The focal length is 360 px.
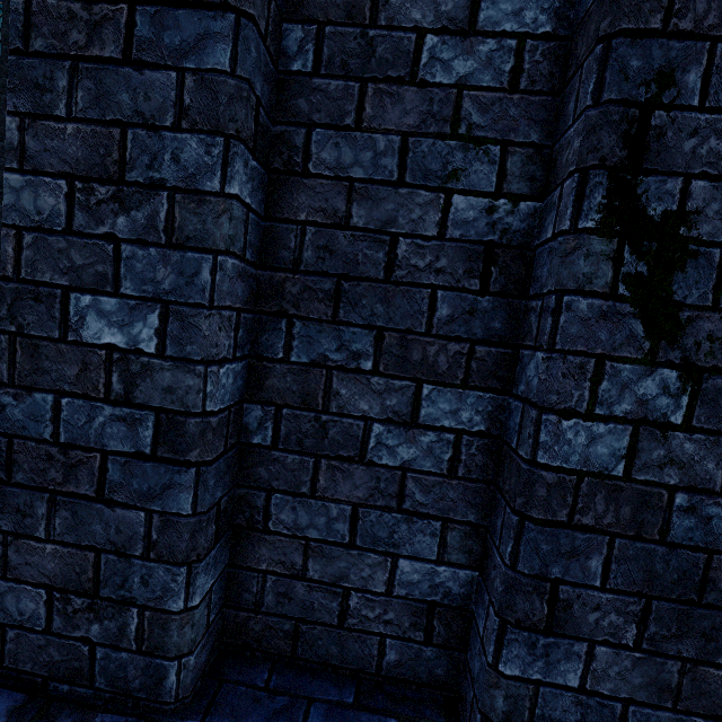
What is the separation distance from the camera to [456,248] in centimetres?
141

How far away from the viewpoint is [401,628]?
156cm

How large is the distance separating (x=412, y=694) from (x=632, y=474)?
132 cm

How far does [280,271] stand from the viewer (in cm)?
147

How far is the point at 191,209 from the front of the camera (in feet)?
3.91

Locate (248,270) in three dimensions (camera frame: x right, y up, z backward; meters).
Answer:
(-0.43, 0.35, -1.39)

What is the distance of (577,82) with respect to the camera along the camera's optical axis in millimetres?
1193

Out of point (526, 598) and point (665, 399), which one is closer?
point (665, 399)

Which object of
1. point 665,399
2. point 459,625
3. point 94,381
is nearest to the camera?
point 665,399

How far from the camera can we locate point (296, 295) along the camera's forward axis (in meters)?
1.48

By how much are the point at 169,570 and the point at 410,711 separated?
1.14 m

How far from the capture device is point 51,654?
1378mm

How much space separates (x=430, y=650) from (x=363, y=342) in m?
1.35

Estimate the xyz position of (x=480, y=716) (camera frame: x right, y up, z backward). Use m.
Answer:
(0.42, -1.27, -1.29)

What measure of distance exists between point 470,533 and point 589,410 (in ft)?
2.35

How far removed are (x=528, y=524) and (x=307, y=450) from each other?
0.86 metres

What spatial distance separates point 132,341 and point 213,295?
33cm

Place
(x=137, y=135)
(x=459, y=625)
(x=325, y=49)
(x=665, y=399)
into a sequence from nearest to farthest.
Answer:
(x=665, y=399) < (x=137, y=135) < (x=325, y=49) < (x=459, y=625)

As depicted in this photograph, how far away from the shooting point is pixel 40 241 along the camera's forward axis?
1.25m

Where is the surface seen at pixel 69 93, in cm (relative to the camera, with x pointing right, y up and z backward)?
(-97, 89, -120)

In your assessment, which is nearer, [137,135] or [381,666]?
[137,135]

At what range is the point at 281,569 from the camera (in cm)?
158
